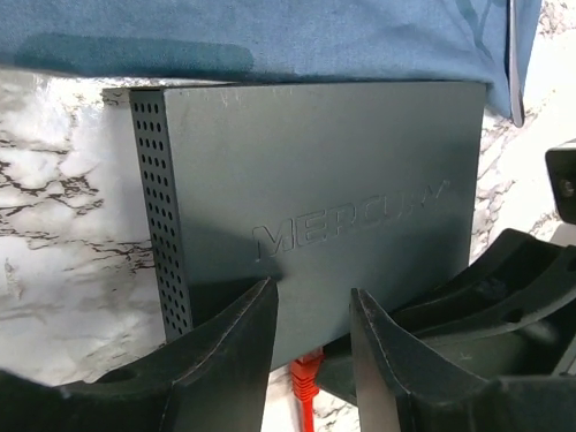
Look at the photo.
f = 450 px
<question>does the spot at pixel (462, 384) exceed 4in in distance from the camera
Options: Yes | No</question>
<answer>No</answer>
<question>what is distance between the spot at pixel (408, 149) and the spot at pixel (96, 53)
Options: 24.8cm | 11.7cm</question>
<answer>11.7cm</answer>
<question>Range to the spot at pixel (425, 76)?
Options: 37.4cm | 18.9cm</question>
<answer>18.9cm</answer>
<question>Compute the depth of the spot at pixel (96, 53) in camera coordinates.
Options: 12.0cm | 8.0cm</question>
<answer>12.0cm</answer>
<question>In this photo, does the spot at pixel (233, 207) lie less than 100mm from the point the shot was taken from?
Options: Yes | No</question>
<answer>No</answer>
